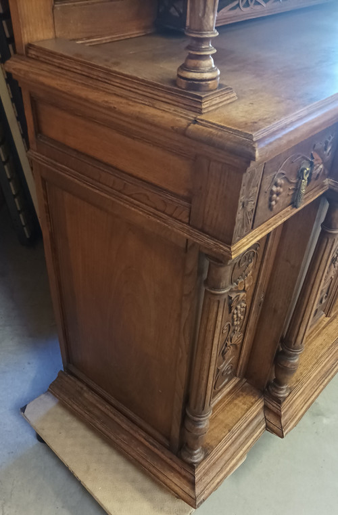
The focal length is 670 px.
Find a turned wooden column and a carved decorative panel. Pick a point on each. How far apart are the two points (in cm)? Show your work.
Turned wooden column: pixel (205, 361), depth ≈ 157.4 cm
Carved decorative panel: pixel (236, 315), depth ≈ 168.4 cm
Difference across the image ≈ 13.1 cm
Depth difference = 168.4 − 157.4 = 11.0 cm
Total distance = √(difference across the image² + depth difference²) = √(13.1² + 11.0²) = 17.1 cm
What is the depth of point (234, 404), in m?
1.962
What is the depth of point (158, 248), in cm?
150.8
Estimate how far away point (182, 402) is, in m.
1.700
